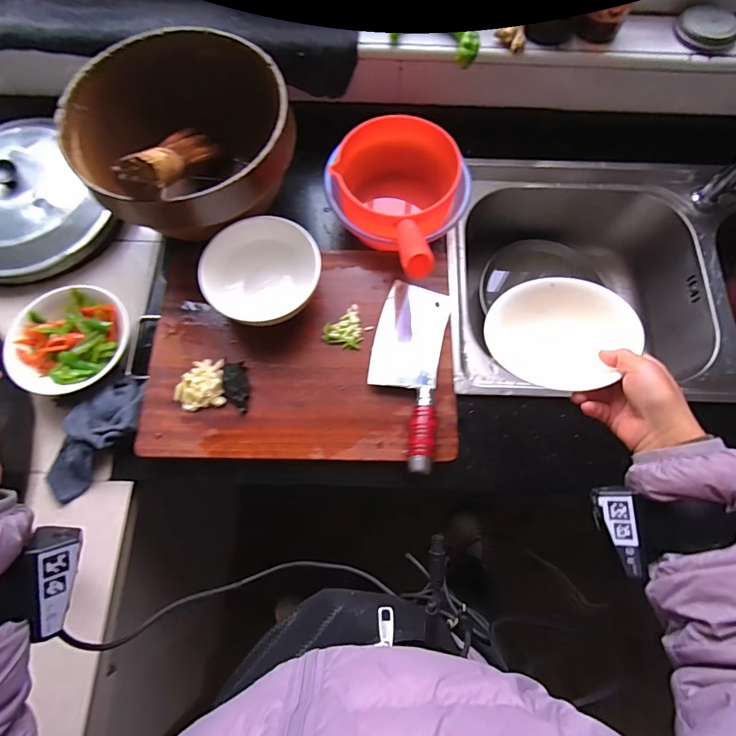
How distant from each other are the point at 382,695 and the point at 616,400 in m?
0.329

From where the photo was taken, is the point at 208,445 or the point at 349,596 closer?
the point at 349,596

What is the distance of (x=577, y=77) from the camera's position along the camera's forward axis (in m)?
0.620

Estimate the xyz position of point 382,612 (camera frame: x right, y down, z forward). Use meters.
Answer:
(0.012, 0.205, 0.359)

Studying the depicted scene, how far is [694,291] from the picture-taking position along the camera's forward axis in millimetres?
666

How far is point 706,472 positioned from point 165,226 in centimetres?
62.2

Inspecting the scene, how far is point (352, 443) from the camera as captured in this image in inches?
21.02

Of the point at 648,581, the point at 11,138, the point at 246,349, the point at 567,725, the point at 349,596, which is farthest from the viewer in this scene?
the point at 11,138

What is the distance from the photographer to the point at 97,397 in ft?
1.757

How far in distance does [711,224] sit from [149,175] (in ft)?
2.644

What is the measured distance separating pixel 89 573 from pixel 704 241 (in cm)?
97.5

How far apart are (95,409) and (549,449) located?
0.575 meters

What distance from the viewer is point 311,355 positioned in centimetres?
57.2

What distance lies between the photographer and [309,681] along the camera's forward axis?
248 mm

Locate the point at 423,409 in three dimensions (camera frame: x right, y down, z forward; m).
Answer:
(0.067, 0.051, 0.517)

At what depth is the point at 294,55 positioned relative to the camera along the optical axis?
606 mm

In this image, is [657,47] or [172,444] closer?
[172,444]

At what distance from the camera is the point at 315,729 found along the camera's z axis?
20.4cm

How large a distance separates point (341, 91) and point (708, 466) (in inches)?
25.87

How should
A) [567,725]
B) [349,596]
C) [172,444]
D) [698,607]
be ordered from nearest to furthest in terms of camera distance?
1. [567,725]
2. [698,607]
3. [349,596]
4. [172,444]

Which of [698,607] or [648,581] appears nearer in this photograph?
[698,607]

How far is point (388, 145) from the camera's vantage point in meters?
0.596

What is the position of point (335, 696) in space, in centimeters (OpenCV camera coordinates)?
(-1.7, 17.2, 22.4)
